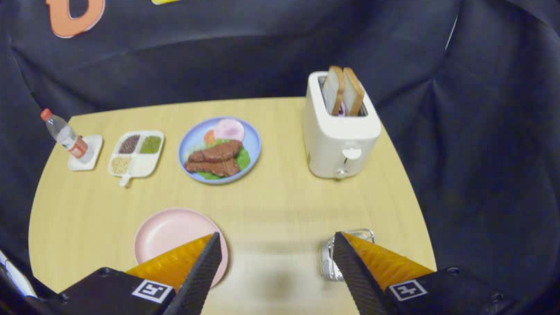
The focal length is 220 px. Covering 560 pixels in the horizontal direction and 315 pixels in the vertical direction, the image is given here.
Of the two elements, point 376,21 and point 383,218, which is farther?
point 376,21

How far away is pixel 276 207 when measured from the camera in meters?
0.457

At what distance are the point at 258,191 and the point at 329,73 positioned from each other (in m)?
0.336

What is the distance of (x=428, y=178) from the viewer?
86.2 cm

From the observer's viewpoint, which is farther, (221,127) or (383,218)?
(221,127)

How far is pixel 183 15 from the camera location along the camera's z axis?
47.4 centimetres

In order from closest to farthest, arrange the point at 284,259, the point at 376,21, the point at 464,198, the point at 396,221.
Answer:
the point at 284,259 < the point at 396,221 < the point at 376,21 < the point at 464,198

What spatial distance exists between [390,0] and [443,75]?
0.406 meters

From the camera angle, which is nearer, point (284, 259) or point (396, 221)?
point (284, 259)

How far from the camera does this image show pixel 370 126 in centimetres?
38.3

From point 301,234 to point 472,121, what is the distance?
736mm

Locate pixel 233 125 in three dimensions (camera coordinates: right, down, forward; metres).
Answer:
(-0.120, -0.093, 0.561)

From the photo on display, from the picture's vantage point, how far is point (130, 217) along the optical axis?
0.409 metres

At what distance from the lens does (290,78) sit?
2.450ft

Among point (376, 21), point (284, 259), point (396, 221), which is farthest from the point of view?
point (376, 21)

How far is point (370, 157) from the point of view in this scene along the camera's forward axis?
1.810 feet

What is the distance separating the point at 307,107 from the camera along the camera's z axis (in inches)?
19.95

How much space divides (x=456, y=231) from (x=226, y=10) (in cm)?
127.3

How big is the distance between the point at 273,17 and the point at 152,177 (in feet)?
1.998

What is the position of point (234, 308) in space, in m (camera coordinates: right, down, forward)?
(-0.086, 0.324, 0.310)

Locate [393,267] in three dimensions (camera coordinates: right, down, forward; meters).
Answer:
(0.059, 0.067, 0.092)

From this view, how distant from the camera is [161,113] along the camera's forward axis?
2.052 ft

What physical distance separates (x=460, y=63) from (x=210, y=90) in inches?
37.26
